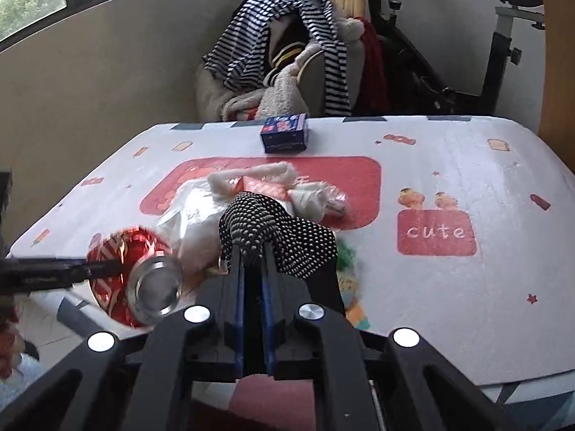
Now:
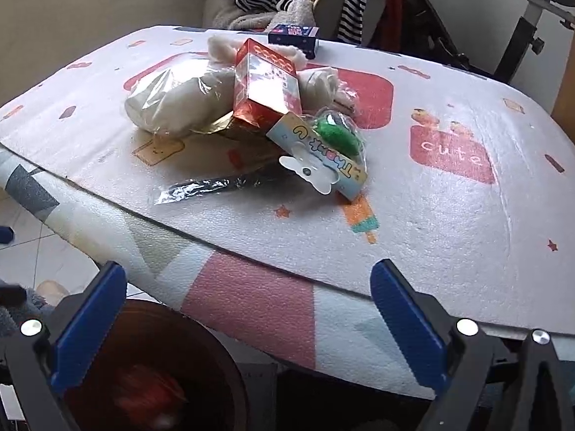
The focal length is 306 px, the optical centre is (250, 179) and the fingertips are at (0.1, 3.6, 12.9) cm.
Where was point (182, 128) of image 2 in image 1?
[202, 267]
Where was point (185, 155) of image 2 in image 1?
[209, 285]
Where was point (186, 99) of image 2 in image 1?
[201, 243]
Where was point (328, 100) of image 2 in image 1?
[320, 215]
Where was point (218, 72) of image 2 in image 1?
[222, 210]
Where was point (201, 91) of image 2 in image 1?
[212, 234]
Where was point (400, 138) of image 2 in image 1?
[388, 231]
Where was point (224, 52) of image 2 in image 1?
[224, 189]
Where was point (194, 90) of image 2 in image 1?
[206, 234]
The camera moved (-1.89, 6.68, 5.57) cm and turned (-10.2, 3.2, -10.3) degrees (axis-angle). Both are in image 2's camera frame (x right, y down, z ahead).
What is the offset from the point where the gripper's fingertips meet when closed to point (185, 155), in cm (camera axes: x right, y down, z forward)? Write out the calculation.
Same point in image 1: (209, 285)
Lens distortion: too large to triangulate
Depth ≈ 27.0 cm
Right of the camera = (x − centre x) × depth ÷ focal length = (185 − 250) × 27.0 ÷ 306 = -5.7 cm
Down from the camera = (y − centre y) × depth ÷ focal length = (155 − 179) × 27.0 ÷ 306 = -2.1 cm
Offset = (right, down, depth) − fingertips = (-5.7, -2.1, 27.0) − (0.1, 3.6, 12.9) = (-5.8, -5.7, 14.1) cm
Between the fingers? no
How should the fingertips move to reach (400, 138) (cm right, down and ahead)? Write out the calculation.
Same point in image 1: (388, 231)
Lens distortion: too large to triangulate
Depth ≈ 27.4 cm
Right of the camera ≈ 14.8 cm
Down from the camera ≈ -4.1 cm
Offset = (right, down, depth) − fingertips = (14.8, -4.1, 27.4) − (0.1, 3.6, 12.9) = (14.7, -7.7, 14.5) cm
Between the fingers? no
